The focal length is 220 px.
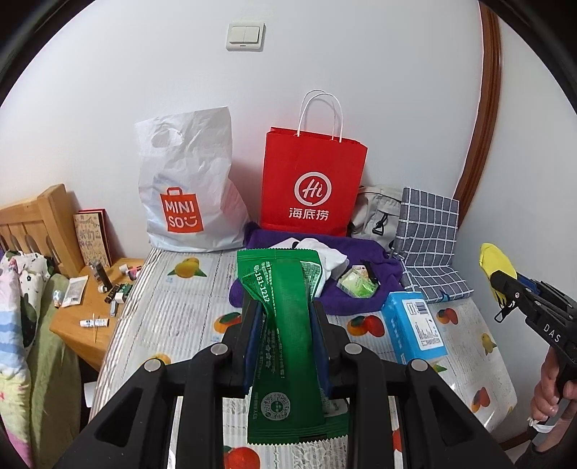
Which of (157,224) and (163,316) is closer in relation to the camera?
(163,316)

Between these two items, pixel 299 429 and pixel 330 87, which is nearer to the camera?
pixel 299 429

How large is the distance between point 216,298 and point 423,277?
517 millimetres

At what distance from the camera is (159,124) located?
0.29m

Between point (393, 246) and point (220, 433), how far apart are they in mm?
586

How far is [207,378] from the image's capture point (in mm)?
61

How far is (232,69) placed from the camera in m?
0.39

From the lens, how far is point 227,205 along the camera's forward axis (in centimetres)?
43.1

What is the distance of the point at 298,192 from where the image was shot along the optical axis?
1.605ft

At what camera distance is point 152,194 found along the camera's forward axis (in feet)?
1.27

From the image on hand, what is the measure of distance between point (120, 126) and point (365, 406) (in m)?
0.73

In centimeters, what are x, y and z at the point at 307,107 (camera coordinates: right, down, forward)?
(5.5, -36.1, 47.2)

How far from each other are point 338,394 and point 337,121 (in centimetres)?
59.3

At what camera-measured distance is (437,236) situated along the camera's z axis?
21.16 inches

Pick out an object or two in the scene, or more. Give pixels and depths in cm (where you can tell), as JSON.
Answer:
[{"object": "green foil packet", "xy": [285, 324], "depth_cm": 10.6}, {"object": "blue tissue pack", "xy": [415, 328], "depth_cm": 33.3}, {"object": "wooden nightstand", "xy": [86, 313]}, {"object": "red paper bag", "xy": [312, 187], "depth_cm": 48.2}, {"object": "white Miniso plastic bag", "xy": [187, 187], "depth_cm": 36.7}, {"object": "small green packet", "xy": [357, 285], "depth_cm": 44.3}]

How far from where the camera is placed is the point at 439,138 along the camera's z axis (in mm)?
519

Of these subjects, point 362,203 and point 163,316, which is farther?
point 362,203

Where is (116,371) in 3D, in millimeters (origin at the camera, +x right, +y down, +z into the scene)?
(-279, 199, 245)
